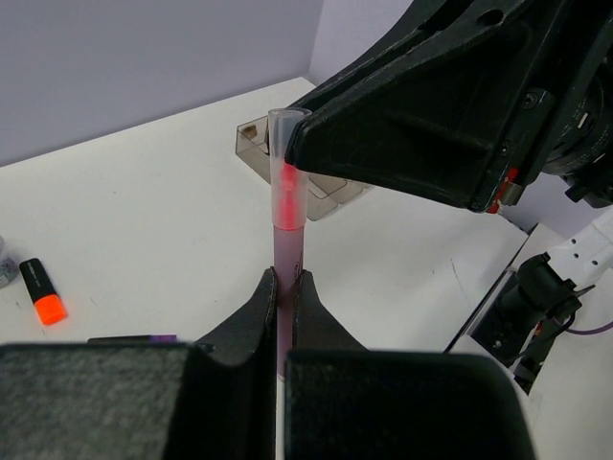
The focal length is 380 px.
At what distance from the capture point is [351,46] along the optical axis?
92.4 cm

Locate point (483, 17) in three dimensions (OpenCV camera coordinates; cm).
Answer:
(5.9, -7.1, 12.3)

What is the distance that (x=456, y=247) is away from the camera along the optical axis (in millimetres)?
725

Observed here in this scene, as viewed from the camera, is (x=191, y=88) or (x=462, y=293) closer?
(x=462, y=293)

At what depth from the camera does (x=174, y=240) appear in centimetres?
59.4

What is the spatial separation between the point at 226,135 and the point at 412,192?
70.6cm

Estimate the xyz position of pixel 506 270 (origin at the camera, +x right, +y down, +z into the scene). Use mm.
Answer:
(384, 73, 711)

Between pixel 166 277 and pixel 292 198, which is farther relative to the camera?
pixel 166 277

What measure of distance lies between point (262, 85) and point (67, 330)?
2.354ft

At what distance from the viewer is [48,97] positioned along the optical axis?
0.602 m

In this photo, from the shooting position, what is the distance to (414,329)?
0.585m

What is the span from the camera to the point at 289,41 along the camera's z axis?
3.014ft

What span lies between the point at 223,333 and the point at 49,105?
27.60 inches

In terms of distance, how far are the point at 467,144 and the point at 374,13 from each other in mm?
849

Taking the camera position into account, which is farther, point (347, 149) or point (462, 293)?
point (462, 293)

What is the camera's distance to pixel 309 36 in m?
0.961

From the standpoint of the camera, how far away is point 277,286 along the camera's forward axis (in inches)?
4.86
